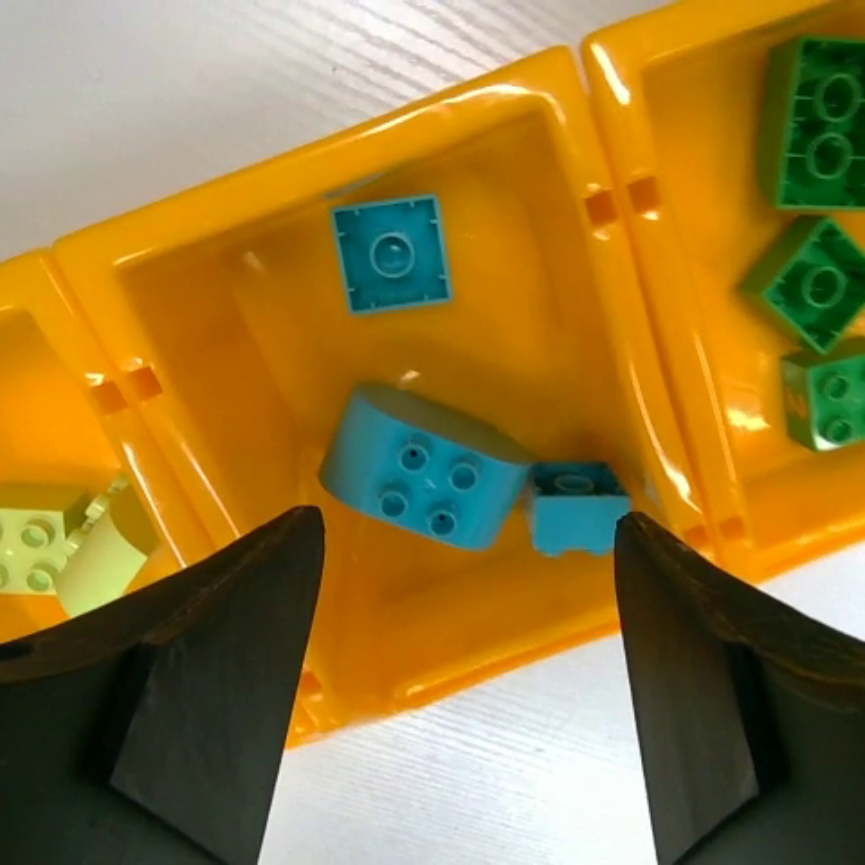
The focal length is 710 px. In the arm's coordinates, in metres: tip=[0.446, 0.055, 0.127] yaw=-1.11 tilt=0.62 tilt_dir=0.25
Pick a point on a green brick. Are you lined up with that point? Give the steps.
Green brick: at (840, 395)
Where the gripper would land if lowered vertically: (440, 440)
Error right in the image ~ 0.136 m
Error up in the image ~ 0.008 m
Image right, in the arm's axes = (cos(yaw), sin(yaw)) = (cos(-1.11), sin(-1.11)) = (0.445, -0.896)
Image up, in the arm's axes = (-sin(yaw), cos(yaw)) = (0.896, 0.445)
Move = error right * image right + error up * image up = 0.136 * (0.445, -0.896) + 0.008 * (0.896, 0.445) = (0.068, -0.118) m
Goal = tip + move = (0.446, 0.055) + (0.068, -0.118) = (0.514, -0.063) m
Length of the move = sqrt(0.068**2 + (-0.118)**2) = 0.136 m
Lined up (within 0.02 m)? 0.136 >= 0.02, so no
